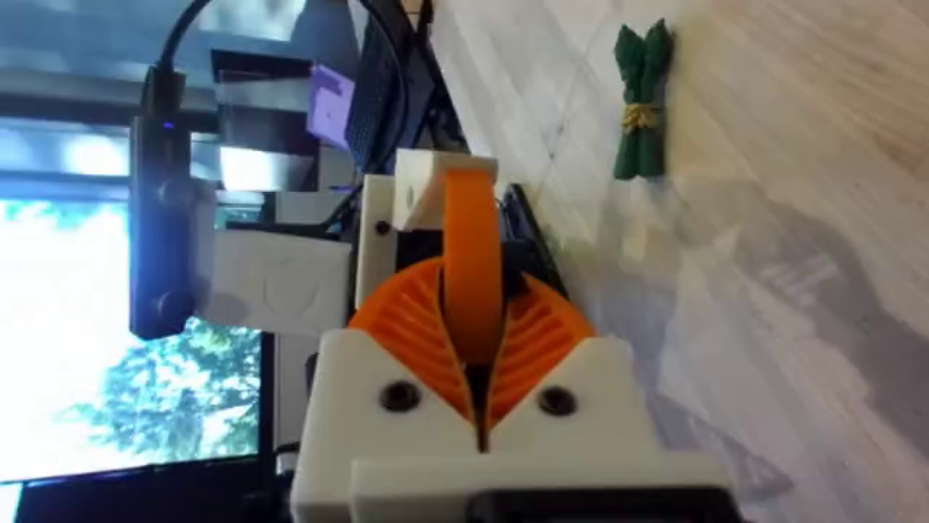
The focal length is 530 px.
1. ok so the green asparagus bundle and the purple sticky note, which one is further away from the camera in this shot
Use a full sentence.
Measured from the camera, the farther of the green asparagus bundle and the purple sticky note is the purple sticky note.
